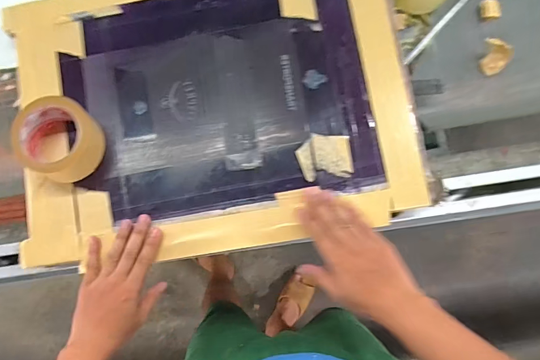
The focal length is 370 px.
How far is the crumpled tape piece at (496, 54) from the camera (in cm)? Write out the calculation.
Edge pixels: (492, 37), (492, 76)
Actual size: about 5.6 cm
Apparent size = 76 - 37 = 39 px
Depth = focal length * actual size / apparent size = 370 * 5.6 / 39 = 53.1 cm
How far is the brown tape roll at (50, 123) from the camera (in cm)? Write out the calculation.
Edge pixels: (11, 139), (106, 140)
Actual size: about 12.9 cm
Apparent size = sqrt((106 - 11)^2 + (140 - 139)^2) = 95 px
Depth = focal length * actual size / apparent size = 370 * 12.9 / 95 = 50.2 cm
